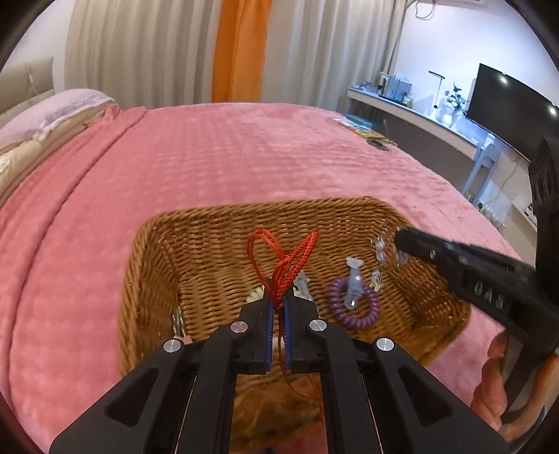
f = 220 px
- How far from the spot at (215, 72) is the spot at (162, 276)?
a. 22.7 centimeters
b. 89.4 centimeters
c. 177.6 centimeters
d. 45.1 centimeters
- c. 177.6 centimeters
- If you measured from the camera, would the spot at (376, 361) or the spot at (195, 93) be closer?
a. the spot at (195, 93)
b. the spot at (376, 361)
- b. the spot at (376, 361)
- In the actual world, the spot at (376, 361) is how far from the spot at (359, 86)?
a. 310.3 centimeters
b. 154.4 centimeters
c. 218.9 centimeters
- c. 218.9 centimeters
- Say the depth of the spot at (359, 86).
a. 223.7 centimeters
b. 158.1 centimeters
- b. 158.1 centimeters
